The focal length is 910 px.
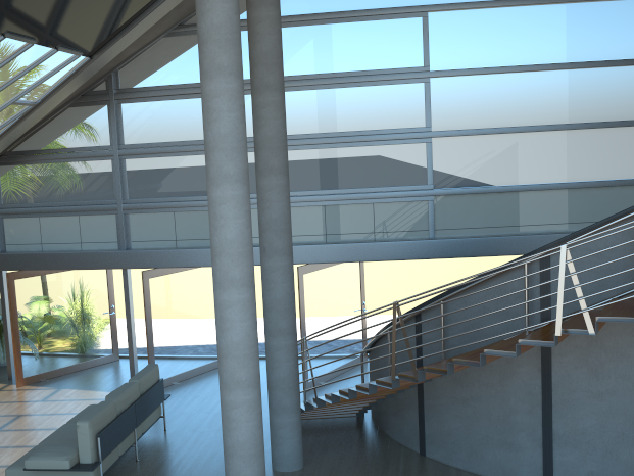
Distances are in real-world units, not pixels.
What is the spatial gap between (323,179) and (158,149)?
2.68 m

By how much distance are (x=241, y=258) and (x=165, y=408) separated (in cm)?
616

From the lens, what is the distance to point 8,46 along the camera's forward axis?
35.3 ft

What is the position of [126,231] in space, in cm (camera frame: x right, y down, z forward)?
(-314, -11, 1475)

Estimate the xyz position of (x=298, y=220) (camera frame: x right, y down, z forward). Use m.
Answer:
(-0.29, -0.28, 14.26)

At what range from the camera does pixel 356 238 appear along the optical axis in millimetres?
14206

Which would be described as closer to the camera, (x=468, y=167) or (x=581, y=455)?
(x=581, y=455)

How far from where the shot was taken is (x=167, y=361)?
1472 cm

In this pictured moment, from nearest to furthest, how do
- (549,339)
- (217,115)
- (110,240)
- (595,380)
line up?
(217,115) < (549,339) < (595,380) < (110,240)

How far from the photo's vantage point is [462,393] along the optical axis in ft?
33.7

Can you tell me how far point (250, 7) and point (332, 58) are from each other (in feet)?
13.2

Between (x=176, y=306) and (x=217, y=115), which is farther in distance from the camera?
(x=176, y=306)

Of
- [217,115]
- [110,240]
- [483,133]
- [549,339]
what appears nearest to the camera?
[217,115]

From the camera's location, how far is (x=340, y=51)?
1395 centimetres

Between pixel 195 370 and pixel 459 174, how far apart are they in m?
5.49

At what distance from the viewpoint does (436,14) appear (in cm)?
1381

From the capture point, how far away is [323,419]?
12.6m

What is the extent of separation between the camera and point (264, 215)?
10253 millimetres

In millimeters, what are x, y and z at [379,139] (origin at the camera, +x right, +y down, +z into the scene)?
(942, -1500, 13982)

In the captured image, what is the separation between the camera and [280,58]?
10150mm

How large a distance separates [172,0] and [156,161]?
2.91 m

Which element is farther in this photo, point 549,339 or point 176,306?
point 176,306

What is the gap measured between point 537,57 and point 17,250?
355 inches
